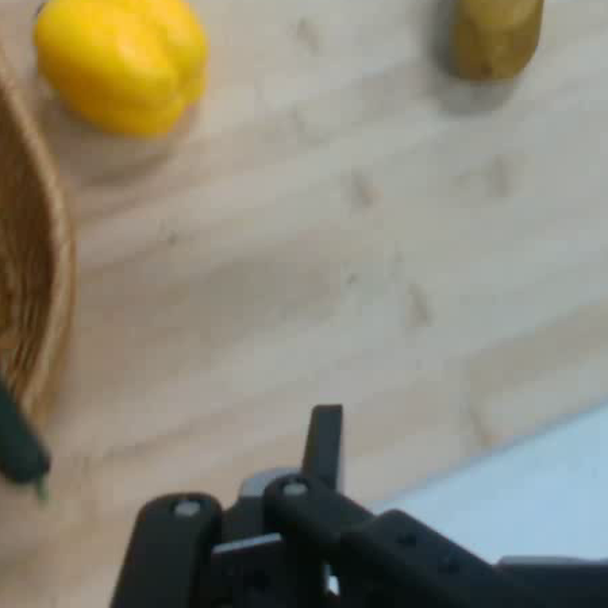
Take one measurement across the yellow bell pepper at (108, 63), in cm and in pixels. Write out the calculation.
Real size ≈ 8.0 cm
Opposite edges: (63, 100), (187, 2)
Apparent size = √((187 − 63)² + (100 − 2)²) = 158 px
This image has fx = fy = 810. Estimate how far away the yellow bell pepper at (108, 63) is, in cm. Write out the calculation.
Depth = focal length × real size ÷ apparent size = 810 × 8.0 ÷ 158 = 41.0 cm
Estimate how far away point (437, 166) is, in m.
0.451
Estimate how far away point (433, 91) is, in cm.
46.2
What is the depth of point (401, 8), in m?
0.474
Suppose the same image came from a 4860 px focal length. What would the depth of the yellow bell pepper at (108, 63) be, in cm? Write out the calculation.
Depth = focal length × real size ÷ apparent size = 4860 × 8.0 ÷ 158 = 246.1 cm
